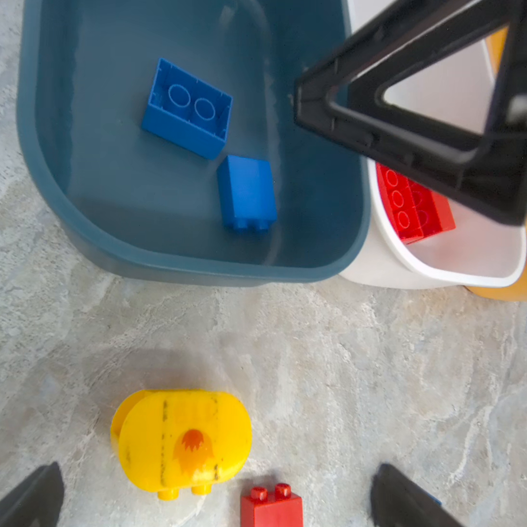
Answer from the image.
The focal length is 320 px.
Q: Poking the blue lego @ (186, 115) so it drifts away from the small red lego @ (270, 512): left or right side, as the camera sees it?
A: right
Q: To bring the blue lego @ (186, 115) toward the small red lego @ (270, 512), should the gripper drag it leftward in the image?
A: no
